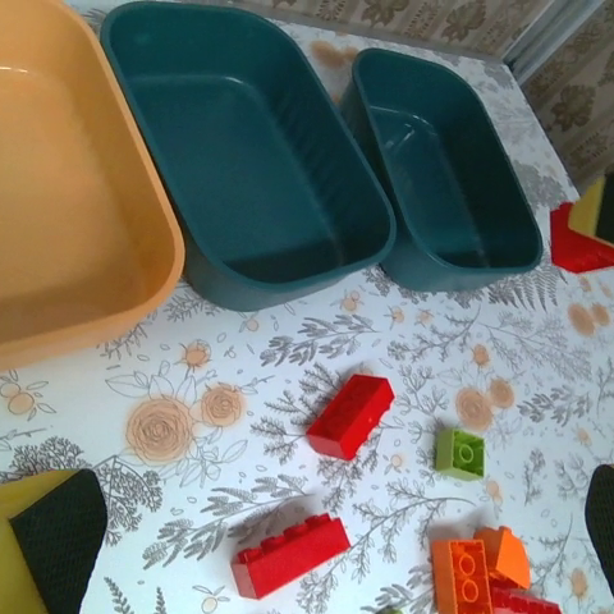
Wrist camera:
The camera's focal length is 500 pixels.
To center the gripper on the smooth lime green brick seen at x=459, y=454, go left or right?
A) right B) left
A) right
how far ahead of the gripper tips is the smooth lime green brick seen at x=459, y=454 along its axis
A) 129 millimeters B) 220 millimeters
B) 220 millimeters
